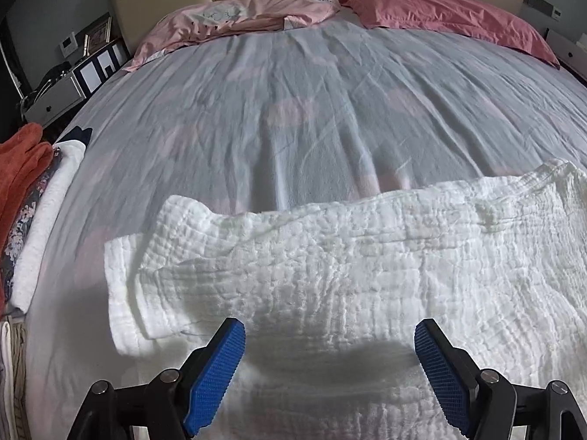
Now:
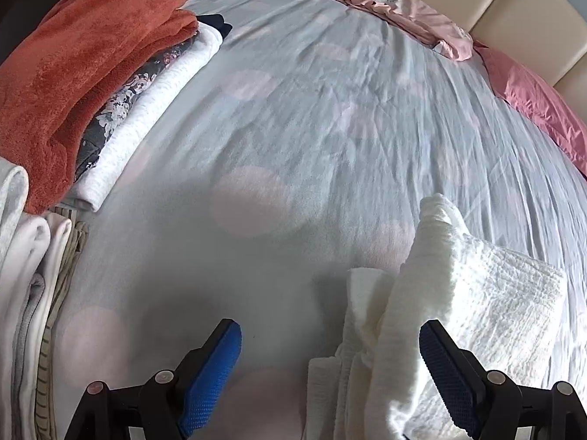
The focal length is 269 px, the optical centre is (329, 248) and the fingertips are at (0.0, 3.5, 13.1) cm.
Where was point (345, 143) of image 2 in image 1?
[165, 165]
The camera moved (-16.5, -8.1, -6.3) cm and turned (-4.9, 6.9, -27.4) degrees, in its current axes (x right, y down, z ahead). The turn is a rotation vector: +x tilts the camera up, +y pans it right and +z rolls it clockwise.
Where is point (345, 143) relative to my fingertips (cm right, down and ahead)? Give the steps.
Match in image 1: (165, 165)
Lens distortion: too large to triangulate
Estimated depth ≈ 28.4 cm
Right of the camera ≈ 1.8 cm
Down from the camera ≈ -11.7 cm
From the fingertips = (right, down, depth) - fingertips = (1.8, -11.7, 28.4) - (0.0, 3.5, 13.1) = (1.8, -15.2, 15.3) cm
Would the fingertips close on that exact spot? no
